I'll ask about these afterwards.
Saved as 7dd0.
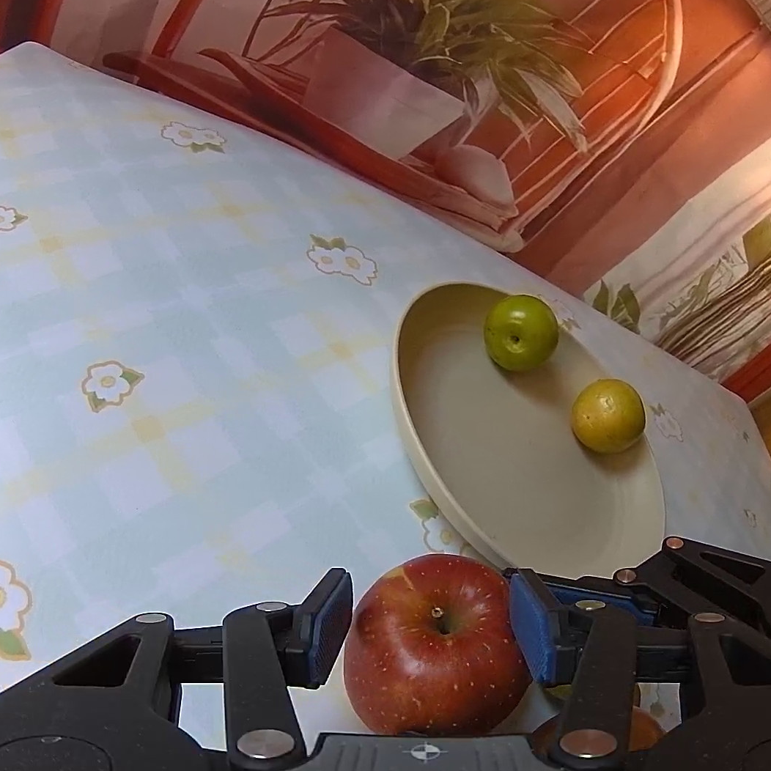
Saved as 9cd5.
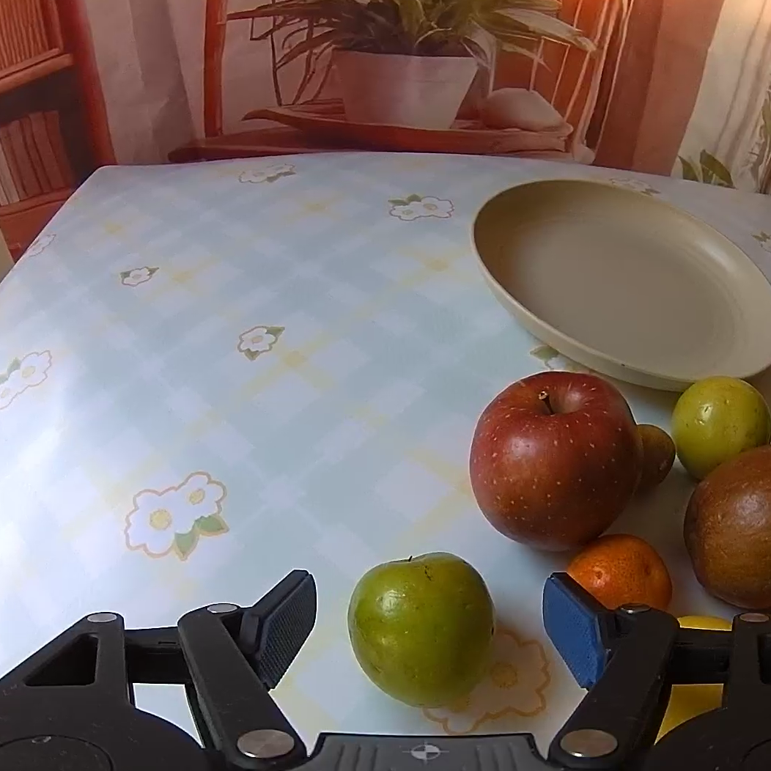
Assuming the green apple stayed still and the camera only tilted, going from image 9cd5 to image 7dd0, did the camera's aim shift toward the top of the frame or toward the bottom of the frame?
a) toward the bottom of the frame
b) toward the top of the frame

a) toward the bottom of the frame

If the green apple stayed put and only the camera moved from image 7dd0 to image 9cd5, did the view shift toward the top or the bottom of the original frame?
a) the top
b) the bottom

a) the top

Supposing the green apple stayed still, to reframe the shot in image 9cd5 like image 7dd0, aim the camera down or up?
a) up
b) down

b) down

